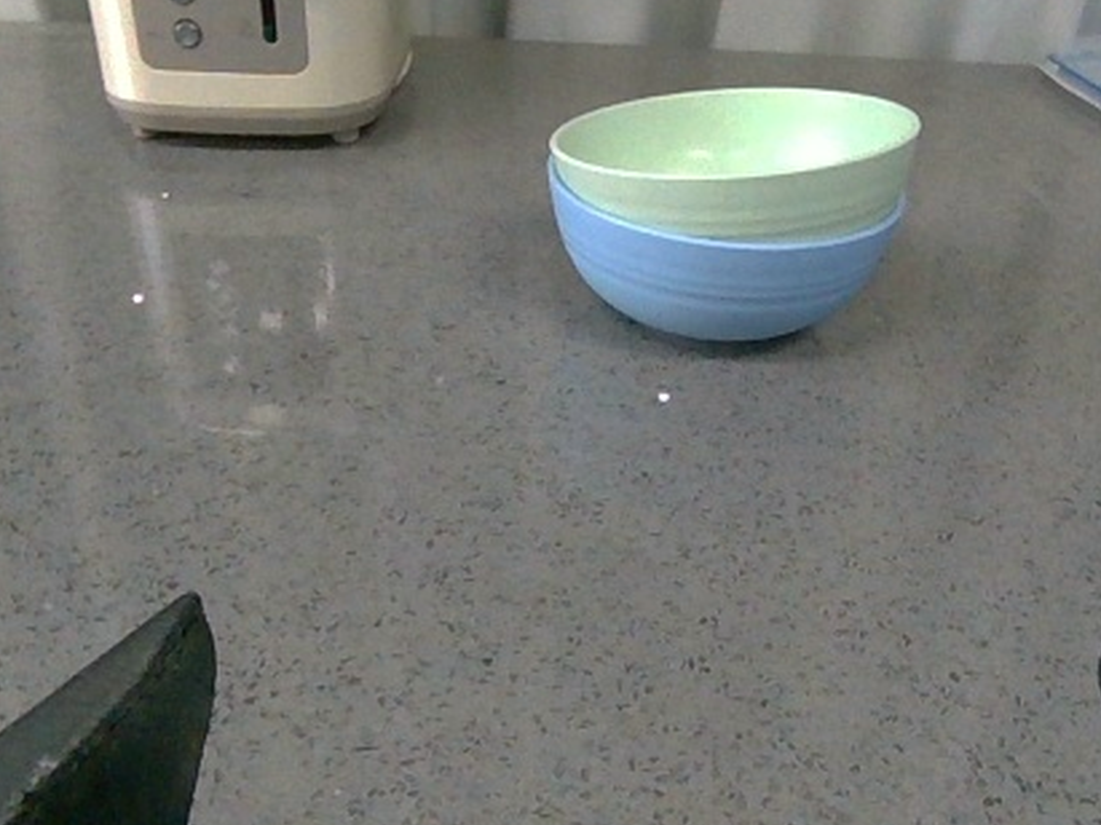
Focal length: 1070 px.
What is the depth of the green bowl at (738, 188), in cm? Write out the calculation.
Real span ≈ 12.1 cm
Edges: (558, 164), (909, 164)
Span in the image = 909 − 558 = 351 px
Distance from the camera = focal length × real span ÷ span in the image = 1070 × 12.1 ÷ 351 = 36.9 cm
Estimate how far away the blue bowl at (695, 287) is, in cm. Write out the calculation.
Real span ≈ 10.9 cm
Edges: (567, 248), (868, 275)
Span in the image = √((868 − 567)² + (275 − 248)²) = 302 px
Distance from the camera = focal length × real span ÷ span in the image = 1070 × 10.9 ÷ 302 = 38.6 cm
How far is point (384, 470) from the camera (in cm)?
33.7
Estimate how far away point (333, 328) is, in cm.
41.3
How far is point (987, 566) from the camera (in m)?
0.309
